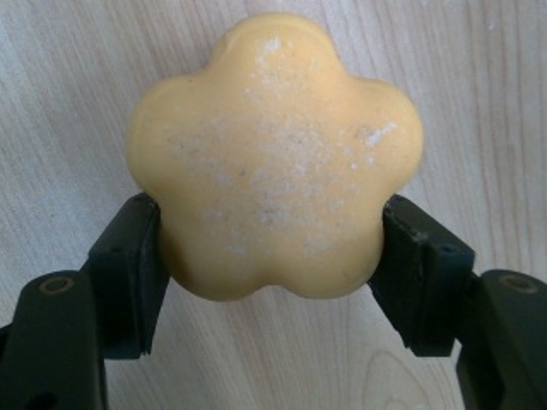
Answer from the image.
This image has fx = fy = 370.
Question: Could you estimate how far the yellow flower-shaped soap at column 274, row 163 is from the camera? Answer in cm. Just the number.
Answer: 6.8

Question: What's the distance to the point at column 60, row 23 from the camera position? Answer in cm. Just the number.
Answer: 9.6

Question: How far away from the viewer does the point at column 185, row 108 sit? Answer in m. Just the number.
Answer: 0.065

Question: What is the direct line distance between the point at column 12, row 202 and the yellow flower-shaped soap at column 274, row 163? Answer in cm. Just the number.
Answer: 8.6

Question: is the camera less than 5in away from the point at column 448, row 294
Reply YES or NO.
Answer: YES

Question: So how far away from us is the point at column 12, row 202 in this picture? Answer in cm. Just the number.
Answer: 10.5

